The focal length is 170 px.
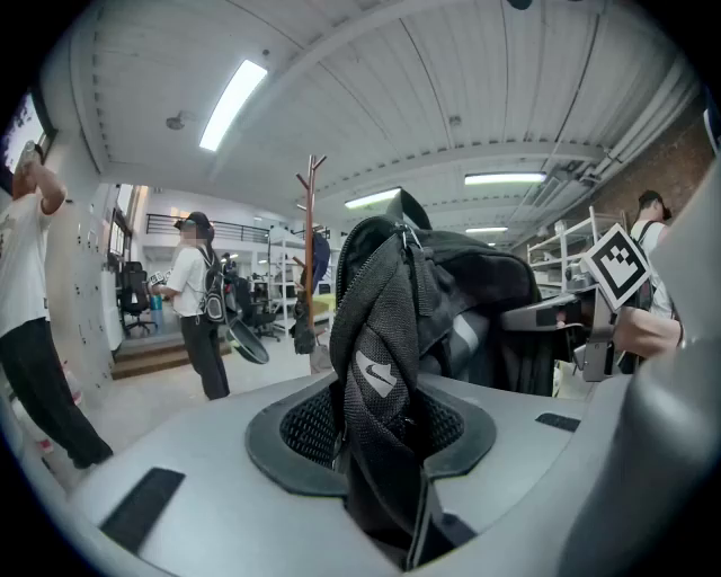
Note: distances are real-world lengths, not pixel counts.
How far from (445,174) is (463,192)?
917 mm

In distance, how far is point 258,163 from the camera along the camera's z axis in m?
2.072

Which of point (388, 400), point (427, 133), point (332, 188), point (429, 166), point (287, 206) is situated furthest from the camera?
point (287, 206)

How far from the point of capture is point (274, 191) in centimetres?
298.1

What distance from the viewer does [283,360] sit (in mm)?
2115

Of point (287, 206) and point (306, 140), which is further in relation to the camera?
point (287, 206)

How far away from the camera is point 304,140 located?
1.749 metres

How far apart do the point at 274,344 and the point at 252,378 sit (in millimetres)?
1016

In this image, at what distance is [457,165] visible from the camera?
2.087 metres

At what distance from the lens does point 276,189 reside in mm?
2963

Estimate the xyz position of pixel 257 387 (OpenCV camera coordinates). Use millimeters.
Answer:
(-1116, 1041, 1465)

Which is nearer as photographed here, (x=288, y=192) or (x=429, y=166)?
(x=429, y=166)

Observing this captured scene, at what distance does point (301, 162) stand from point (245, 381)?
3.097 metres

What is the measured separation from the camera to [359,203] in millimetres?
3057

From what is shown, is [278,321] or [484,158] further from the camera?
[278,321]

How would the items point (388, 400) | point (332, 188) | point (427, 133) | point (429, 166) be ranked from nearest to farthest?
point (388, 400)
point (427, 133)
point (429, 166)
point (332, 188)

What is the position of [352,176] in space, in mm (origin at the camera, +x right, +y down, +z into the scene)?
(-218, -1979, 2712)

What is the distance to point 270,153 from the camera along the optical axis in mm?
1908

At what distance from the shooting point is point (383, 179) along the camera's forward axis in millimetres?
2580

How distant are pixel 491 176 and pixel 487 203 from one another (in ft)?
6.247

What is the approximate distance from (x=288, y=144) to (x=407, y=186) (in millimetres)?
2219

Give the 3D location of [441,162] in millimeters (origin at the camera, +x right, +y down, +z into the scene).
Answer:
(1098, -1794, 2005)

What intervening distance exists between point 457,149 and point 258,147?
2.766 meters
